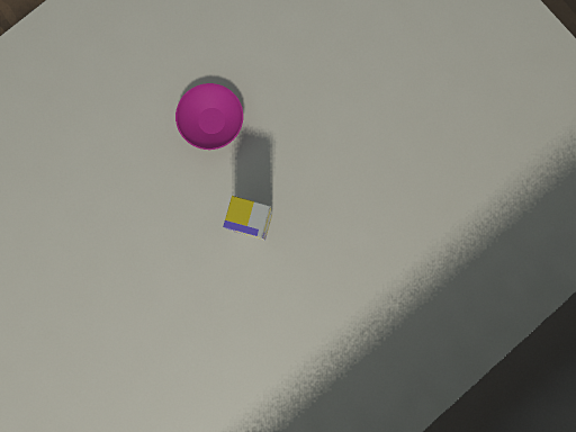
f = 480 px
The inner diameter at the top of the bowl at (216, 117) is 3.1 inches.
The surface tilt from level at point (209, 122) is 0°.
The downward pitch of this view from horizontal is 86°.
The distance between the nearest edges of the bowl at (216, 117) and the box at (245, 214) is 2.9 inches.
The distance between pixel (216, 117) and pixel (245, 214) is 7.4 inches.
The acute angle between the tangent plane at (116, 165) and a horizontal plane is 0°.
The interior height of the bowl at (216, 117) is 0.8 inches.
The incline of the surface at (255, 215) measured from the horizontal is 0°.
